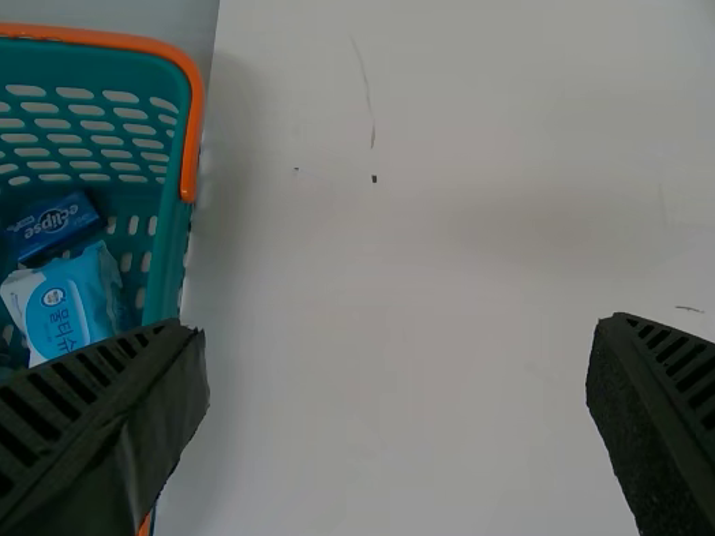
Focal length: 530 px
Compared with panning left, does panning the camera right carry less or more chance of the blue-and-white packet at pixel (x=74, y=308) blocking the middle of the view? Less
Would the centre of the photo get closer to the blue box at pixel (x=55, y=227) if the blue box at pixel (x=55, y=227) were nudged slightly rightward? Yes
